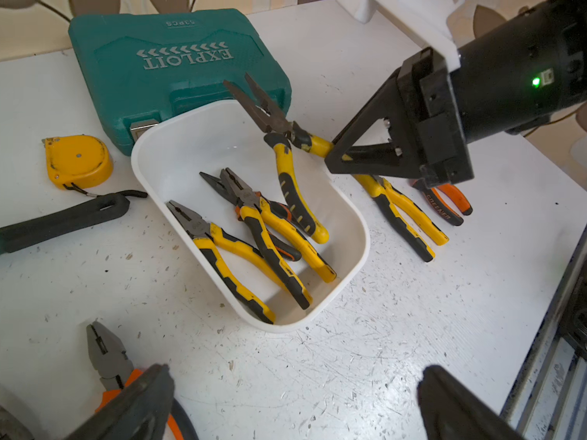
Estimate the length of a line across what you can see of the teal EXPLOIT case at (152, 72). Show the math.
Real span ≈ 23.9 cm
Opposite edges: (88, 90), (262, 42)
Span in the image = √((262 - 88)² + (90 - 42)²) = 180 px
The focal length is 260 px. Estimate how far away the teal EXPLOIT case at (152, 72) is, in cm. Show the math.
Depth = focal length · real span / span in the image = 260 · 23.9 / 180 = 34.5 cm
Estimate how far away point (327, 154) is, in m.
0.231
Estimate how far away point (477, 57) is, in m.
0.149
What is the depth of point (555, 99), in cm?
14.1
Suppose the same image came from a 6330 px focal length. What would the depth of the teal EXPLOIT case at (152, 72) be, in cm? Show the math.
Depth = focal length · real span / span in the image = 6330 · 23.9 / 180 = 840.5 cm
